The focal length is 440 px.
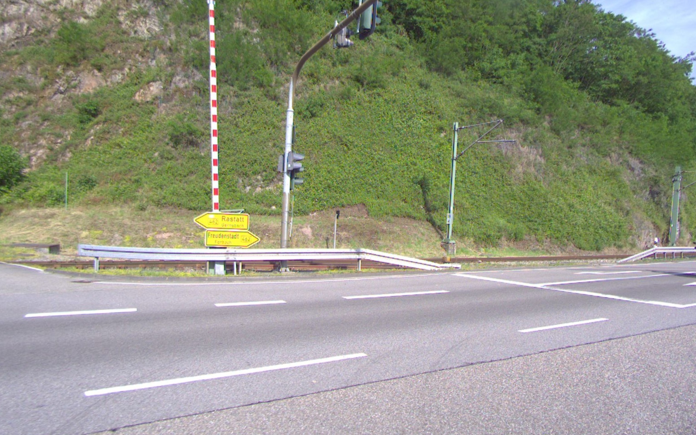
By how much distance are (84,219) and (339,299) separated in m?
17.3

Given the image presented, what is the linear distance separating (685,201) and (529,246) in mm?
34382

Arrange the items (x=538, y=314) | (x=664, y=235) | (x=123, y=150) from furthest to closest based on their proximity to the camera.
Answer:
(x=664, y=235) → (x=123, y=150) → (x=538, y=314)

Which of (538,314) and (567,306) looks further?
(567,306)

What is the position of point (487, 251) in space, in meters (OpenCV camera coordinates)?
(8.89, 2.07, 28.52)

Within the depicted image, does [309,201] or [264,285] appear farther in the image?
[309,201]

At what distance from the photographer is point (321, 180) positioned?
29.6 metres

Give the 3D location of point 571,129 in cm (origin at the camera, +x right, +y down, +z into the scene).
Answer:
(2167, -819, 4397)

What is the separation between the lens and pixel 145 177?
25.2 m

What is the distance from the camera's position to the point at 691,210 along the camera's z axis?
52009 mm

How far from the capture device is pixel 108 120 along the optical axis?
3062 cm

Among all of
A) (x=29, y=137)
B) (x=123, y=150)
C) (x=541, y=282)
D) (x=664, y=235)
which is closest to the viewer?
(x=541, y=282)

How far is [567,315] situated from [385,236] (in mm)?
18157

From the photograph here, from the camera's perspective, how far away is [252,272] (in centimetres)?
1205

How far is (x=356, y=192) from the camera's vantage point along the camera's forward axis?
98.2ft

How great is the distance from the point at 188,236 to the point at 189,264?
765 centimetres

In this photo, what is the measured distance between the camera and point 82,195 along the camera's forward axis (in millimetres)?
23379

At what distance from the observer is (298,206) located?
2760 centimetres

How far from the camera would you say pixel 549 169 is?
39.9m

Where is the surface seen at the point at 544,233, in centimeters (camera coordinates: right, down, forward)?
(1436, 111, 3302)

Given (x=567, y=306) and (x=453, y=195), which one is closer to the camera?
(x=567, y=306)

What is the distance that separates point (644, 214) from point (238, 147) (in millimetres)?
39387

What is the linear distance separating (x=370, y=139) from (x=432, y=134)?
602 cm
